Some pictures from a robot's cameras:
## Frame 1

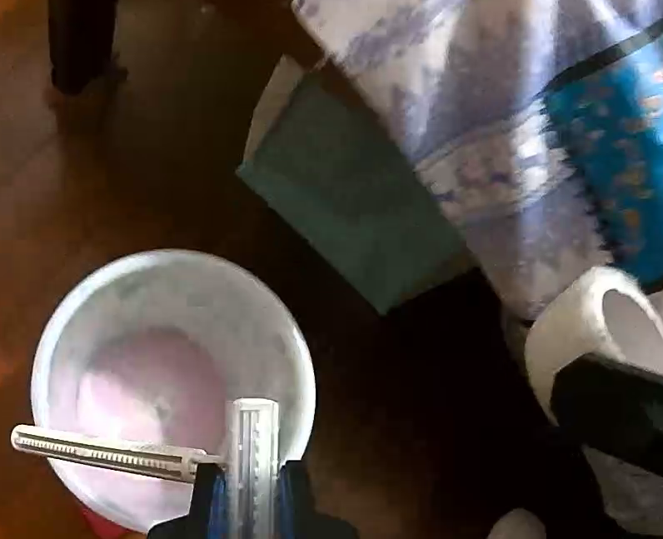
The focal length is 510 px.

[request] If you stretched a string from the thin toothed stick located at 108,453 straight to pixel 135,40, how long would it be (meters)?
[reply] 0.620 meters
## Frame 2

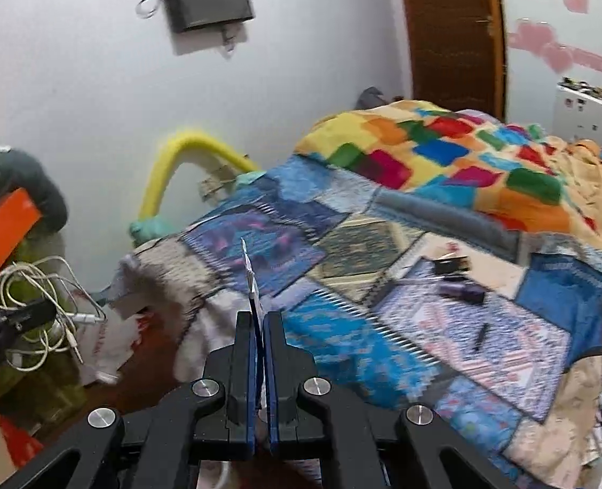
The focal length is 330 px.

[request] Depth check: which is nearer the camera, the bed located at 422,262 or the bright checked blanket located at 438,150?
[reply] the bed
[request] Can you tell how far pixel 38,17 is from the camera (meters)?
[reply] 0.632 meters
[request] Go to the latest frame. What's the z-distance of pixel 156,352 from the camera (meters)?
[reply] 1.025 meters
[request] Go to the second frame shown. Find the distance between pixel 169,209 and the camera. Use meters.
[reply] 1.333 meters
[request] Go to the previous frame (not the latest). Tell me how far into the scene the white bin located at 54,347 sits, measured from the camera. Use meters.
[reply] 0.274 meters
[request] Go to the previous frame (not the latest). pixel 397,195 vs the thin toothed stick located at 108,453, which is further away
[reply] pixel 397,195
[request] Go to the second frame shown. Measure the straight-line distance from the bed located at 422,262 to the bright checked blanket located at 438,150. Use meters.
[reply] 0.478 meters
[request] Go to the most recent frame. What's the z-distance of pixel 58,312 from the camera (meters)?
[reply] 0.200 meters
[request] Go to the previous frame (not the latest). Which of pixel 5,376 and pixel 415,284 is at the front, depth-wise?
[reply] pixel 5,376
